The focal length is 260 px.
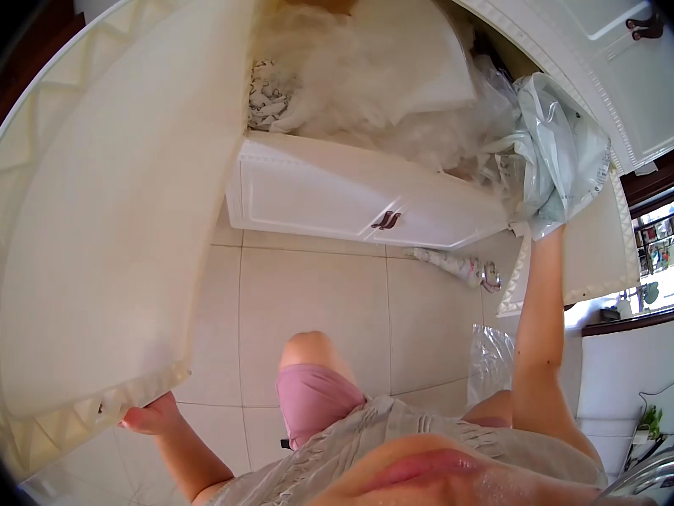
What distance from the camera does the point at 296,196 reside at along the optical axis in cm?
60.6

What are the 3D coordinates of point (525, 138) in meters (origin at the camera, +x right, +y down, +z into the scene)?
(0.285, -0.179, 0.289)

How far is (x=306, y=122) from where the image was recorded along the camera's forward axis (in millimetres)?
405

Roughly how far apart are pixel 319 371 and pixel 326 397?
0.051 metres

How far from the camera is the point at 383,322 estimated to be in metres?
0.856

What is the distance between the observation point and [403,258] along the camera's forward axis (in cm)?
92.0

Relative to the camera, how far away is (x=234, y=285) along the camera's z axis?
73.8cm

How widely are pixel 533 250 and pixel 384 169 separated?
322 millimetres

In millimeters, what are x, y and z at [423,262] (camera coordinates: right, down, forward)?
(324, 33, 936)

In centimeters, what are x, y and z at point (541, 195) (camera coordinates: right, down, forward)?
(31.5, -9.4, 30.2)

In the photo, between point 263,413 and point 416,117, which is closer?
point 416,117

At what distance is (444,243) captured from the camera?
91.2cm

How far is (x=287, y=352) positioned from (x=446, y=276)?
759 millimetres

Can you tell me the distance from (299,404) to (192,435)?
0.731 ft

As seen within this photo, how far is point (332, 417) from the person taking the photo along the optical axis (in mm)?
408

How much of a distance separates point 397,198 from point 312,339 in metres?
0.381

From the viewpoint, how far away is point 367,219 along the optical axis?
71.2cm

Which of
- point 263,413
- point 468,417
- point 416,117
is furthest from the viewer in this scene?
point 263,413

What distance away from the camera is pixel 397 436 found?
11.94 inches

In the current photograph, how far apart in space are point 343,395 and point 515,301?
0.389 metres

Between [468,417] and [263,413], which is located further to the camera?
[263,413]

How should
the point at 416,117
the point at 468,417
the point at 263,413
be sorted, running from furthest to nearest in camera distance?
the point at 263,413
the point at 468,417
the point at 416,117
